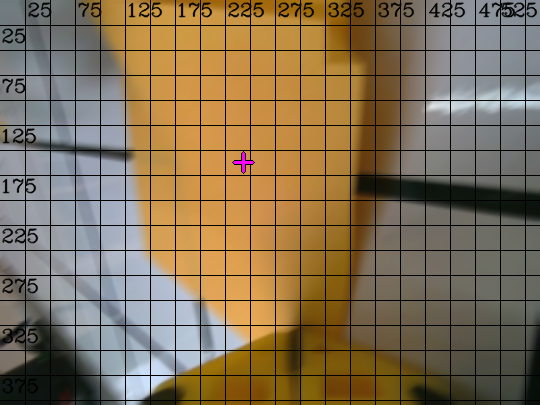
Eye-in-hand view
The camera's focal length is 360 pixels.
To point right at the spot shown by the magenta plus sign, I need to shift 0.5 inches to the left and 1.8 inches up.
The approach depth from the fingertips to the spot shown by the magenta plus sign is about 0.5 inches.
